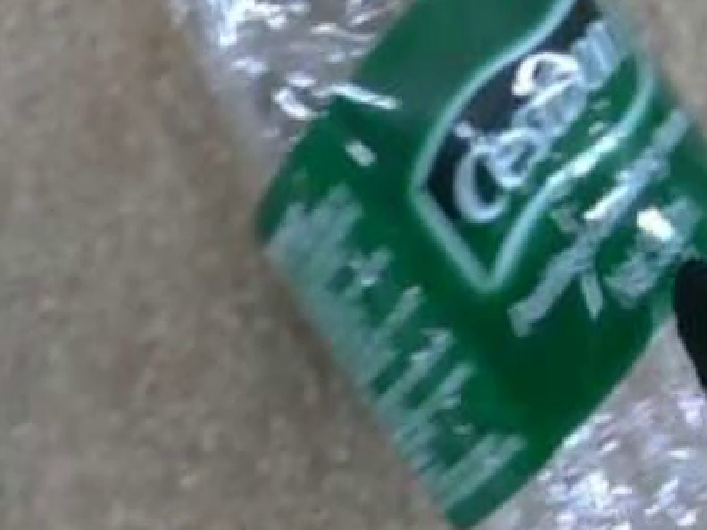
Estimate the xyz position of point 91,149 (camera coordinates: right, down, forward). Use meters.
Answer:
(-0.052, -0.017, 0.167)

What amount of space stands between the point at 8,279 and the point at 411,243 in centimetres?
8.0

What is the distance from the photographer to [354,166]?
13.8 cm

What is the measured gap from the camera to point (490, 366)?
13.9cm

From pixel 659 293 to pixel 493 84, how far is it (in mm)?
36

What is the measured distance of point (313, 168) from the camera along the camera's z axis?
140 mm

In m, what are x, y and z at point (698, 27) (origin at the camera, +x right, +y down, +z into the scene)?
(0.079, -0.041, 0.212)

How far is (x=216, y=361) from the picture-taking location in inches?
6.92

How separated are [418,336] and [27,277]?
7.7cm

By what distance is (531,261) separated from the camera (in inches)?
5.45

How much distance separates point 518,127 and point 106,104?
0.080 metres

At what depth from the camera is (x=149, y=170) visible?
6.73 inches

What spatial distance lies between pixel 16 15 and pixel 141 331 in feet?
0.171

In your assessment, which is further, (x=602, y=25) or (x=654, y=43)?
(x=654, y=43)

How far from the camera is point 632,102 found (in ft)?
0.482

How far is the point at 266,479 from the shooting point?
179 millimetres

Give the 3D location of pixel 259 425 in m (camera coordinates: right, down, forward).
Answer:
(-0.020, 0.025, 0.179)

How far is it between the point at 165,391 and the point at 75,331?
0.020 meters

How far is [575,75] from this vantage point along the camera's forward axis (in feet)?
0.471

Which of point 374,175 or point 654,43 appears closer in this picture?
point 374,175
